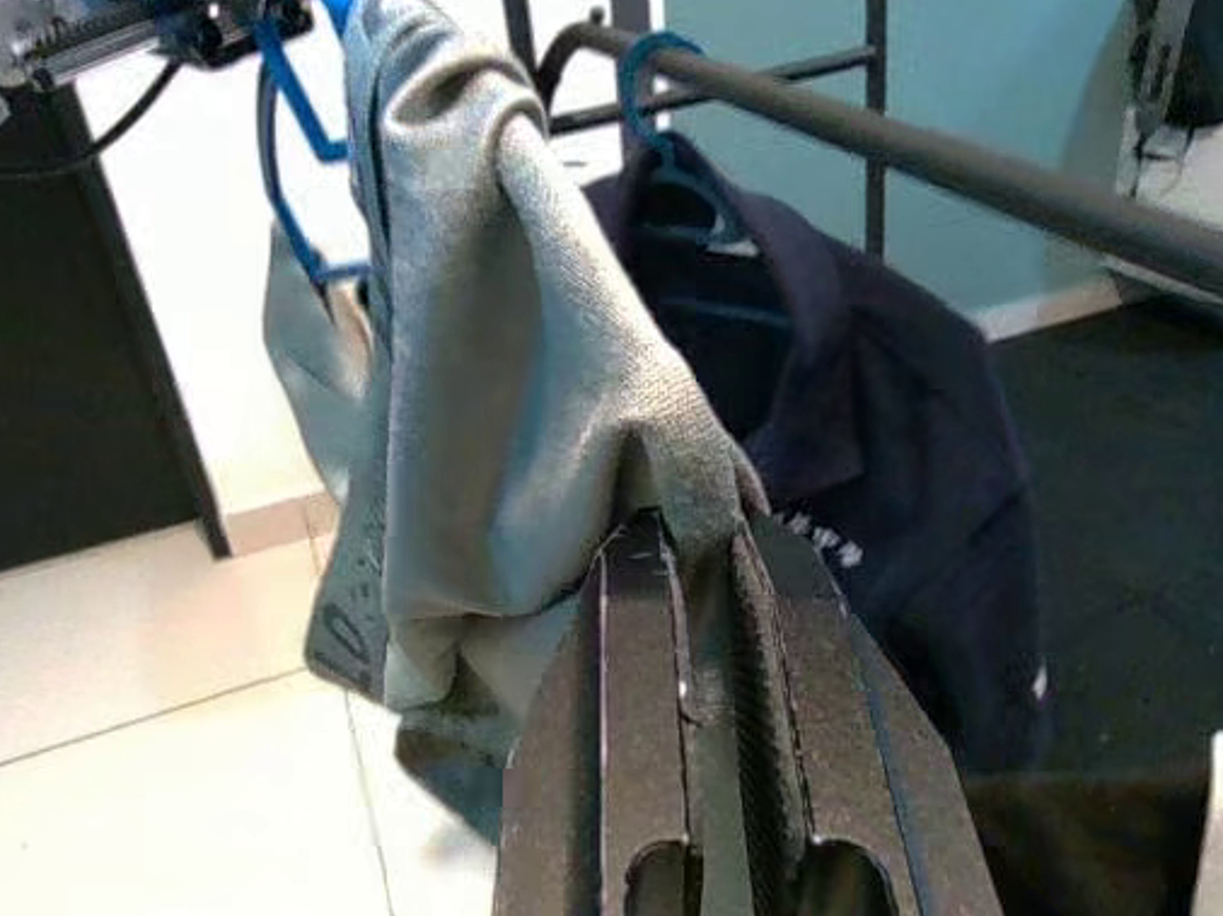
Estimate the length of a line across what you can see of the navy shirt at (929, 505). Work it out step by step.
Real span ≈ 32.7 cm
Edges: (728, 183), (1045, 691)
Apparent span = √((1045 − 728)² + (691 − 183)²) = 599 px
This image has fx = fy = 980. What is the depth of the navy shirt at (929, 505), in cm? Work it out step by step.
Depth = focal length × real span ÷ apparent span = 980 × 32.7 ÷ 599 = 53.5 cm
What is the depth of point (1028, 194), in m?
0.302
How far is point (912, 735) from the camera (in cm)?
7.2
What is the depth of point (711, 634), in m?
0.094
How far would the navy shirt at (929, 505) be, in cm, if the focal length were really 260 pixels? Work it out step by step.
Depth = focal length × real span ÷ apparent span = 260 × 32.7 ÷ 599 = 14.2 cm
